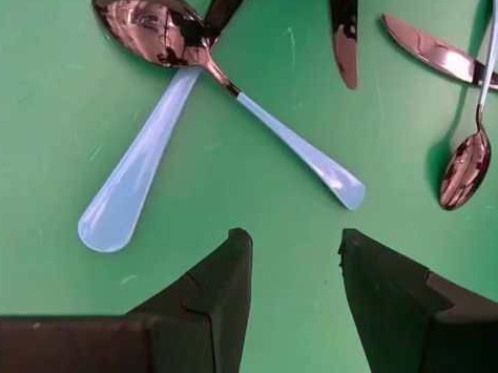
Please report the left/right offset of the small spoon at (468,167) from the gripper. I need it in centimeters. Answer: That's 12.4 centimeters to the right.
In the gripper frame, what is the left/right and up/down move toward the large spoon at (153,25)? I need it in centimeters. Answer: The gripper should go 6.0 centimeters to the left and 7.2 centimeters up.
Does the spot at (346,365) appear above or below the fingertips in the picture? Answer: In the picture, the spot at (346,365) is below the fingertips.
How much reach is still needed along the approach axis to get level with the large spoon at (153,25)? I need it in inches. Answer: Around 2.7 inches to go.
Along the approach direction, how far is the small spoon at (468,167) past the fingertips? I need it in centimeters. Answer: Something like 11.9 centimeters.
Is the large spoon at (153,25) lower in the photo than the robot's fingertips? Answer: No.
